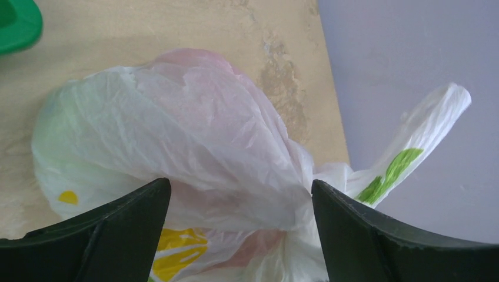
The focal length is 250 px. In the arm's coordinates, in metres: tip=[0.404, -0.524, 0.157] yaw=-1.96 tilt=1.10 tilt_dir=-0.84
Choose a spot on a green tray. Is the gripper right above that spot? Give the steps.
Green tray: at (21, 23)
Going straight down, the gripper lands at: (239, 184)
Error right in the picture ≈ -0.103 m
Error up in the picture ≈ 0.091 m
Picture right, in the arm's axes = (cos(yaw), sin(yaw)) = (cos(-1.96), sin(-1.96)) = (-0.379, -0.925)
Picture up, in the arm's axes = (-sin(yaw), cos(yaw)) = (0.925, -0.379)
Move = error right · picture right + error up · picture up = -0.103 · (-0.379, -0.925) + 0.091 · (0.925, -0.379) = (0.123, 0.061) m
Target = tip + move = (0.404, -0.524) + (0.123, 0.061) = (0.527, -0.463) m
Distance to move = √(0.123² + 0.061²) = 0.137 m
Lined up (within 0.02 m)? 0.137 ≥ 0.02, so no
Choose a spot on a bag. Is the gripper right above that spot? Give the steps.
Bag: at (172, 118)
Going straight down, the gripper lands at: (239, 184)
Error right in the picture ≈ -0.037 m
Error up in the picture ≈ 0.036 m
Picture right, in the arm's axes = (cos(yaw), sin(yaw)) = (cos(-1.96), sin(-1.96)) = (-0.379, -0.925)
Picture up, in the arm's axes = (-sin(yaw), cos(yaw)) = (0.925, -0.379)
Move = error right · picture right + error up · picture up = -0.037 · (-0.379, -0.925) + 0.036 · (0.925, -0.379) = (0.047, 0.021) m
Target = tip + move = (0.404, -0.524) + (0.047, 0.021) = (0.451, -0.503) m
Distance to move = √(0.047² + 0.021²) = 0.051 m
Lined up (within 0.02 m)? 0.051 ≥ 0.02, so no
